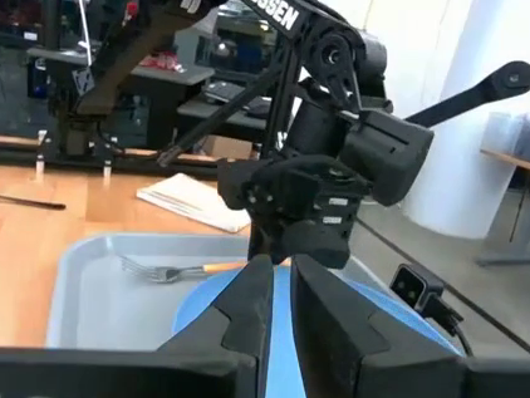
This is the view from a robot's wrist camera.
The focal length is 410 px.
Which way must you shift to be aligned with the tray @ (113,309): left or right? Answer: The answer is left.
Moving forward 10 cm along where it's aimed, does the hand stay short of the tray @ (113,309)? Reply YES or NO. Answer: YES
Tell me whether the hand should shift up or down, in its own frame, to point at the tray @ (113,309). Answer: Move down.
